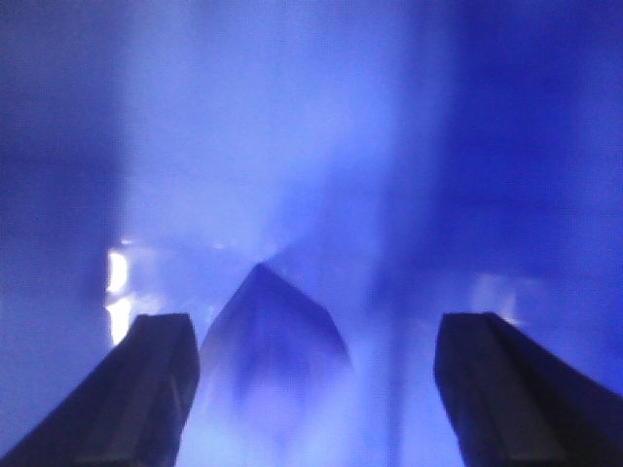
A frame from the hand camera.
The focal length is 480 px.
**Depth check: is point (x=460, y=111) in front of point (x=182, y=384) from the camera's point of view?**
No.

**Can you tell how far point (x=610, y=17) is from the camera?**
I'd estimate 252 millimeters.

**Estimate how far point (x=140, y=398) lies from point (x=53, y=213) in the physical scene.**
My estimate is 173 millimeters.

**Which one's nearer, point (x=140, y=398) or point (x=307, y=43)?**
Point (x=140, y=398) is nearer.

**what depth is point (x=53, y=213) at**
Approximately 225 millimeters.

**Estimate how far from the lens point (x=366, y=164) is.**
Looks like 243 millimeters.

